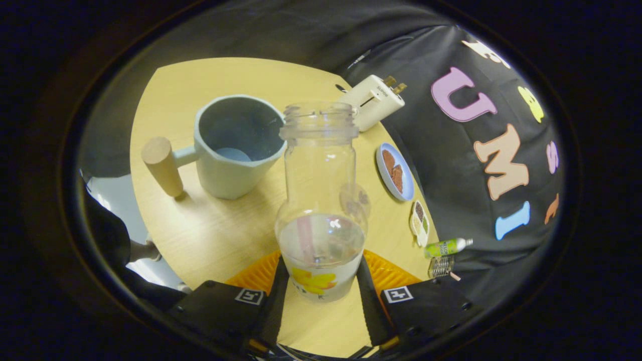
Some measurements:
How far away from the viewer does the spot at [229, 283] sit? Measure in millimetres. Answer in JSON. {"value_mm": 76}
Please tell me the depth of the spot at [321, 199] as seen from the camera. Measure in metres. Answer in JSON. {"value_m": 0.09}
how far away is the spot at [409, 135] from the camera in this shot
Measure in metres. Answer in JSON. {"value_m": 0.70}
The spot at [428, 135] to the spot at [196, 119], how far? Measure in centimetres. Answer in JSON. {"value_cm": 83}
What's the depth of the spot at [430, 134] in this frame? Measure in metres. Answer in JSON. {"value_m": 0.62}
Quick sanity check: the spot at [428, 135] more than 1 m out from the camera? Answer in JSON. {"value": false}
